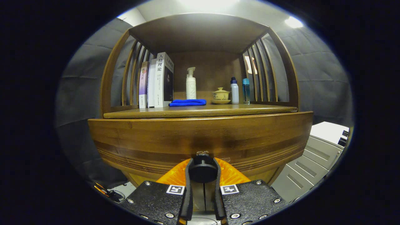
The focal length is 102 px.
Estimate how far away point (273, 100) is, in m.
0.313
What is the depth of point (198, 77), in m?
0.520
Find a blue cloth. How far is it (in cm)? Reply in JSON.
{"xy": [187, 102], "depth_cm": 38.4}
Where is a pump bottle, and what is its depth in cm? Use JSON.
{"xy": [190, 84], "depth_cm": 42.0}
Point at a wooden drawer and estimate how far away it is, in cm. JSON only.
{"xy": [200, 134], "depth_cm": 15.0}
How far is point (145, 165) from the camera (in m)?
0.153
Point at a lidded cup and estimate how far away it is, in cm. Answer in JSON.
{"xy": [221, 94], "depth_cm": 41.9}
